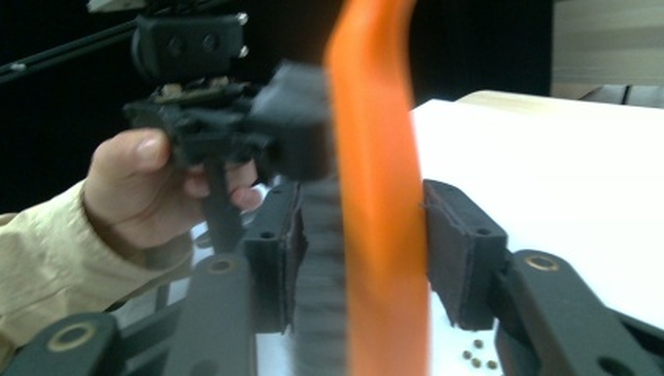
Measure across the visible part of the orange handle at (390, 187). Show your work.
Real size ~ 2.0 cm
Opposite edges: (342, 190), (421, 186)
Size in the image = sqrt((421 - 342)**2 + (190 - 186)**2) = 79 px
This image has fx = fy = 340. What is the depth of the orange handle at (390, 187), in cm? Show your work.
Depth = focal length * real size / size in the image = 340 * 2.0 / 79 = 8.6 cm
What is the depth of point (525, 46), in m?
1.122
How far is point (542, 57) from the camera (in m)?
1.137
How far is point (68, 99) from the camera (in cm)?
98.9
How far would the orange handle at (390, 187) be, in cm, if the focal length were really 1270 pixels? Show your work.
Depth = focal length * real size / size in the image = 1270 * 2.0 / 79 = 32.2 cm
